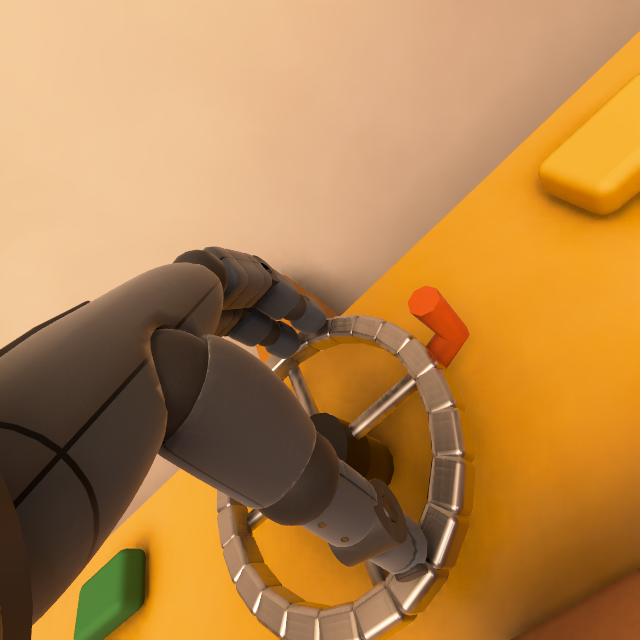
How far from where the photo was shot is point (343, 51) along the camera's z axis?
1.052ft

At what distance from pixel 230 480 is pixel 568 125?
0.25m

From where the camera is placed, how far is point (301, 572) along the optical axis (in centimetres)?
18.6

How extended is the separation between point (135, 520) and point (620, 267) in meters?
0.38

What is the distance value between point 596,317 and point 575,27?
41.3 centimetres

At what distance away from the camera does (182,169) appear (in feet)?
1.10

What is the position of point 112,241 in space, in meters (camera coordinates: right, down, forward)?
(-0.205, -0.077, 0.353)

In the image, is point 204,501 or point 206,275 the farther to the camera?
point 204,501

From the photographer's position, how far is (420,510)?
162mm

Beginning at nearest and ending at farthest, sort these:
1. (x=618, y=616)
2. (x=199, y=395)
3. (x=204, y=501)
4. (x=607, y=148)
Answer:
(x=199, y=395)
(x=618, y=616)
(x=607, y=148)
(x=204, y=501)

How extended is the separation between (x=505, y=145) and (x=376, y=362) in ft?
1.25

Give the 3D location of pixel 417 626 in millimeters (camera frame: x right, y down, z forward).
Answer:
(39, 123, 144)

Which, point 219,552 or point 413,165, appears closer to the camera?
point 219,552

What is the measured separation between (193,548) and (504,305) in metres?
0.25

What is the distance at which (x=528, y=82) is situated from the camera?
0.40m

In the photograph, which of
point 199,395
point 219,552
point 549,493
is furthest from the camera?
point 219,552

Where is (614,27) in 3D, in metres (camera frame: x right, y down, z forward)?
(0.323, -0.321, 0.393)

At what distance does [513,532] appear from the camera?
137mm

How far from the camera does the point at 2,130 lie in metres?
0.28

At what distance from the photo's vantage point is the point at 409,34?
0.33 metres

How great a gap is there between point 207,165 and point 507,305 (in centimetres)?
29.3

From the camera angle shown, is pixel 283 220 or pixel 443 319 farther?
pixel 283 220

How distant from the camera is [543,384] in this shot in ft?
0.50
